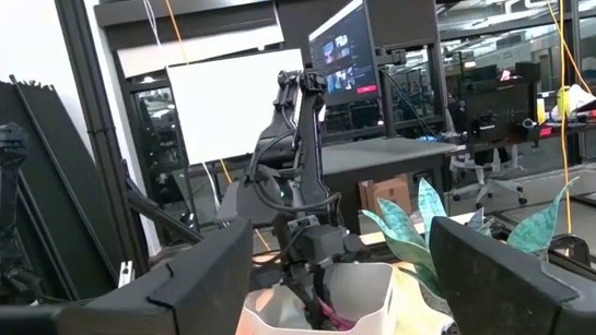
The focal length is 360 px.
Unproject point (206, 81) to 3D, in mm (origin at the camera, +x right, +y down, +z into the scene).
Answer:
(-829, -784, 3246)

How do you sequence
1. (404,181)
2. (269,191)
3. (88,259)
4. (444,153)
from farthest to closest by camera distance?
(404,181) → (88,259) → (444,153) → (269,191)

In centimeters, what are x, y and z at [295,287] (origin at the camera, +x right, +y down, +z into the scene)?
(-0.2, 16.4, 48.1)

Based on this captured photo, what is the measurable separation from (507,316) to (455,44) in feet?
13.16

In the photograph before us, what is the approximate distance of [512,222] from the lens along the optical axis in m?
2.81

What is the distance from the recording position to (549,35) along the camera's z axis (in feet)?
11.57

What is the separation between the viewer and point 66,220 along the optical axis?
2575mm

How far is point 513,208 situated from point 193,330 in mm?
3633

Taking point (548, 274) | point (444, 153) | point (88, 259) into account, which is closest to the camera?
point (548, 274)

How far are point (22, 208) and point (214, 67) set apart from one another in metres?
1.81

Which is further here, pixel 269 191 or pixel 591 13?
pixel 591 13

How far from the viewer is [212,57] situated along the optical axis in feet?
11.32

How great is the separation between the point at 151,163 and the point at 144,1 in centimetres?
151.7

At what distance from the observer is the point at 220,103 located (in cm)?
327.0

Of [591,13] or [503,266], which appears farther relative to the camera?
[591,13]

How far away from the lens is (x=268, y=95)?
329.1 centimetres

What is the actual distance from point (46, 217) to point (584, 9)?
513.3cm

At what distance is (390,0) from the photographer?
342.8 cm

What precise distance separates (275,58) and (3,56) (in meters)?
2.09

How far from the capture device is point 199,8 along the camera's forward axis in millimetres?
3336

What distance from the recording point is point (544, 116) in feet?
7.70

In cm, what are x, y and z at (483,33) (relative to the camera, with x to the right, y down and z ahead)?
(190.0, -137.4, 351.8)

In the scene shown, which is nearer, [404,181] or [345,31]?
[345,31]
